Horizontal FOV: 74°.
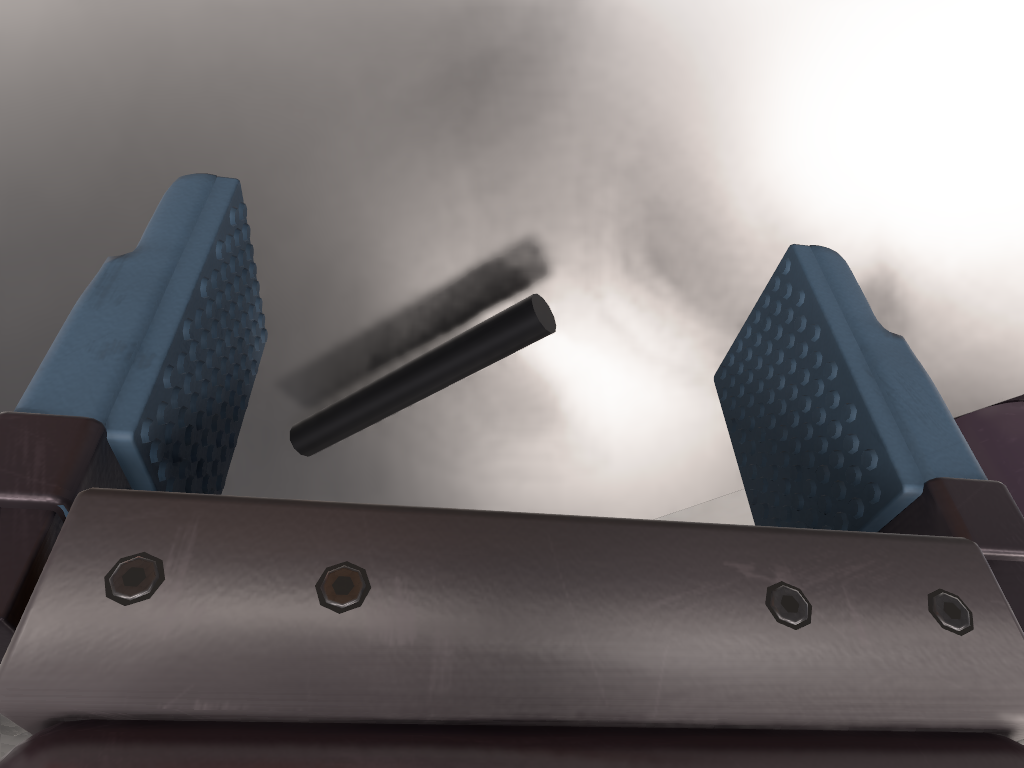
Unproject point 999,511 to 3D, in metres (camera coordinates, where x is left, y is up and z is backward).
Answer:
(-0.062, -0.016, -0.086)

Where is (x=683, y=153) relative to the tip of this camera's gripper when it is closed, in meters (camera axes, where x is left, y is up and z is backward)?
(-0.067, 0.073, -0.136)

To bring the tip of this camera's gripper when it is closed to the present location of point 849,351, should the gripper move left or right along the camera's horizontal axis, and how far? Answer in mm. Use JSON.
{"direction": "right", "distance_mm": 52}

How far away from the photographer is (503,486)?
1.479 ft

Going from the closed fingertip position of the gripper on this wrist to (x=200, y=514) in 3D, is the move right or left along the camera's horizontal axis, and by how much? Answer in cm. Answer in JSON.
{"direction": "left", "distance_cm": 3.0}

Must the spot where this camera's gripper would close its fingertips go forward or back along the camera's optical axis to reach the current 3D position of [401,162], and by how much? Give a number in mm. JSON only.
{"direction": "forward", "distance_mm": 136}

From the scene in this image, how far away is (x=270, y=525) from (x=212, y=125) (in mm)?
236

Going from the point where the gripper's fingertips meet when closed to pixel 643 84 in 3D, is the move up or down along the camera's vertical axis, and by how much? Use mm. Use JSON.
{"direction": "up", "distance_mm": 91}

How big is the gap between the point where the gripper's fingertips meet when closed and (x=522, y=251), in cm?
17.6

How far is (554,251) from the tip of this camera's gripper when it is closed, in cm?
17.8

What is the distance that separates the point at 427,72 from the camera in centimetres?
24.0

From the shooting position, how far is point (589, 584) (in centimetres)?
6.5

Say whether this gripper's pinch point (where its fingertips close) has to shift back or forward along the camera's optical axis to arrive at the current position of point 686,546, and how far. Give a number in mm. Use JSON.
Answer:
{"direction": "back", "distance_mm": 61}

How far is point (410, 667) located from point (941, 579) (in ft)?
0.184

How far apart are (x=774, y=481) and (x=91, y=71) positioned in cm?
25.9

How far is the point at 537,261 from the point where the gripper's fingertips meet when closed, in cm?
18.0

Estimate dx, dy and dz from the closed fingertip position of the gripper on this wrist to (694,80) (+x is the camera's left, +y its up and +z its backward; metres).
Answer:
(-0.065, 0.092, -0.114)

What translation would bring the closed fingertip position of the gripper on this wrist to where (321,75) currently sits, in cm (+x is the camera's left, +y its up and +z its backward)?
(6.8, 9.2, -11.0)

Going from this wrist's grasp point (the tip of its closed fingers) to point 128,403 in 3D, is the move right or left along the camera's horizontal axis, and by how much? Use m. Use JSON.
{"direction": "left", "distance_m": 0.045}

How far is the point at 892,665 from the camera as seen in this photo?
0.065m
